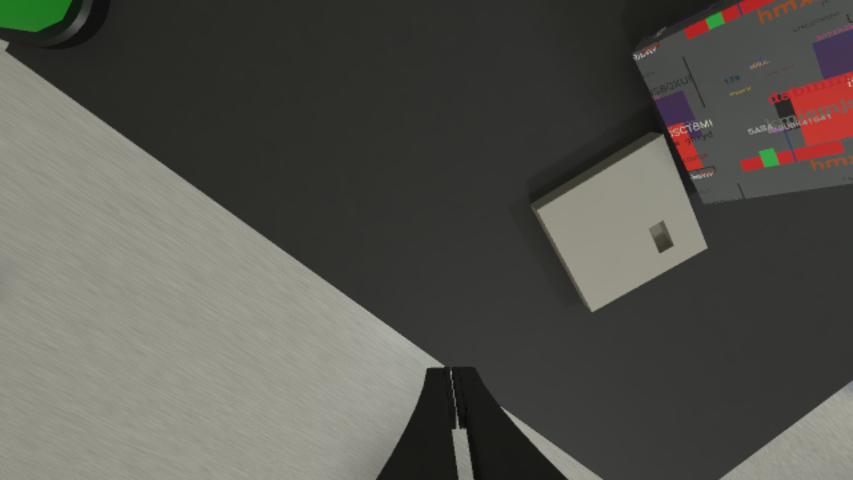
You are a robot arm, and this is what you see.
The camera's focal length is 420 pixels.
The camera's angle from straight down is 20°.
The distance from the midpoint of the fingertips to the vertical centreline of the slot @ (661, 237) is 0.21 m.
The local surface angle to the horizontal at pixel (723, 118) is 51°.
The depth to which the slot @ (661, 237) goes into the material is 0.01 m.
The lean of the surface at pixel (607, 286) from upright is 90°.
